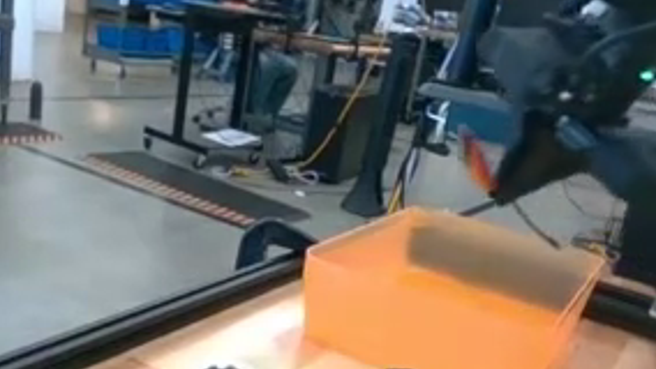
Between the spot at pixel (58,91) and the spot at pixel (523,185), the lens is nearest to the spot at pixel (523,185).
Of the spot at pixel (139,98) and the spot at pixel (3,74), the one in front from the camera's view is the spot at pixel (3,74).
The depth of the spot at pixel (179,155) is 5.0 m.
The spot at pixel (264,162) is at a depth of 5.0 m.
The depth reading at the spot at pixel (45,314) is 2.5 m.
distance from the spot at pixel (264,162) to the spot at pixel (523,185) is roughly 4.5 m
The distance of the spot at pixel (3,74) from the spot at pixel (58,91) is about 0.9 m.
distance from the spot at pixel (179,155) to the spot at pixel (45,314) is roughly 2.6 m
